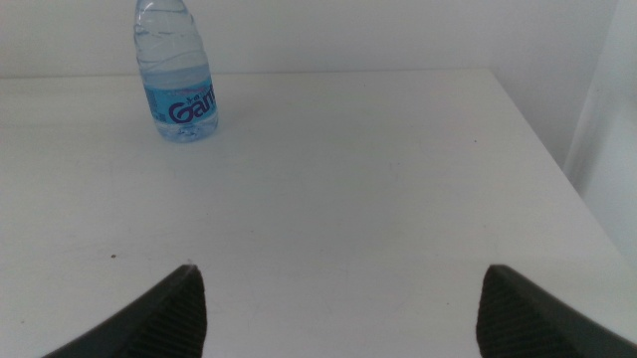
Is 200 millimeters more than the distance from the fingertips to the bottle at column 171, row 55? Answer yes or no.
no
